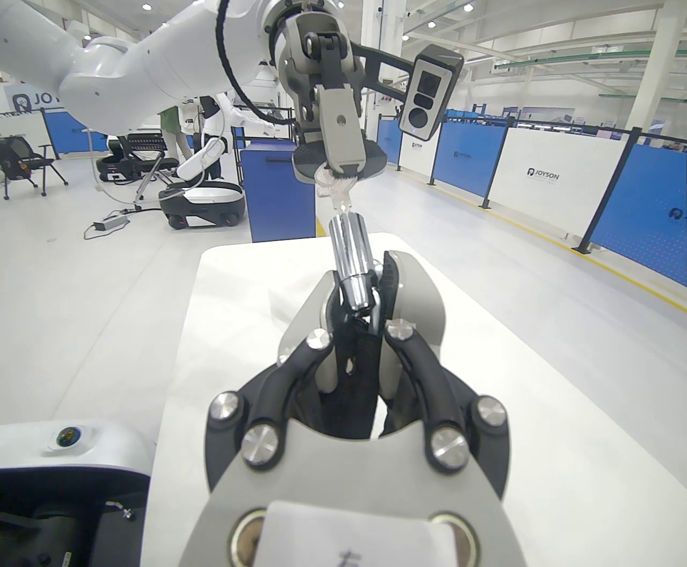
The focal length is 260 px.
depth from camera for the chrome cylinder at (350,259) 11.3 centimetres
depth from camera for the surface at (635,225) 214.9 centimetres
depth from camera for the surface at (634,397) 114.5 centimetres
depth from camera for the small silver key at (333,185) 14.3 centimetres
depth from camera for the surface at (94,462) 48.4 centimetres
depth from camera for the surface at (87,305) 149.7 centimetres
